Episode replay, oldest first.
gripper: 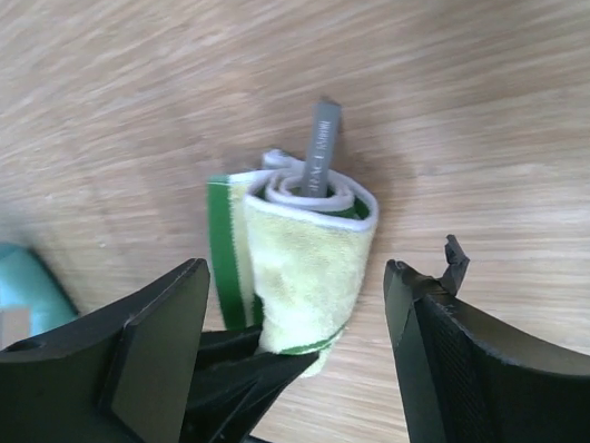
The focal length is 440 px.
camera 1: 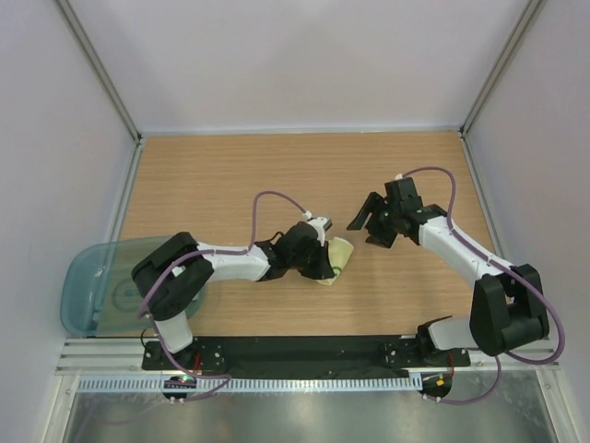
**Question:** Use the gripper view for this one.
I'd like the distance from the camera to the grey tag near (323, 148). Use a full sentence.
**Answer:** The z-distance from the camera to the grey tag near (323, 148) is 21.0 cm.

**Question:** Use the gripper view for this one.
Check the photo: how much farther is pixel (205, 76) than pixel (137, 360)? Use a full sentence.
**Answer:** The front-to-back separation from pixel (137, 360) back to pixel (205, 76) is 15.8 cm.

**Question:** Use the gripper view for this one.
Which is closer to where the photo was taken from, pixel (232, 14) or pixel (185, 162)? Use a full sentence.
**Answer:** Between pixel (232, 14) and pixel (185, 162), the lens is nearest to pixel (232, 14).

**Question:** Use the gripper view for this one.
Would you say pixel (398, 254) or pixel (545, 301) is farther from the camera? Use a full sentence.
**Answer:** Of pixel (398, 254) and pixel (545, 301), the camera is farther from pixel (398, 254).

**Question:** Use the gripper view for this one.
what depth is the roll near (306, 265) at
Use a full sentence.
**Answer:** Along the camera's viewing axis, the roll near (306, 265) is 20.7 cm out.

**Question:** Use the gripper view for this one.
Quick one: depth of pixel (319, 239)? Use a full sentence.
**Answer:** Seen from the camera, pixel (319, 239) lies at a depth of 19.7 cm.

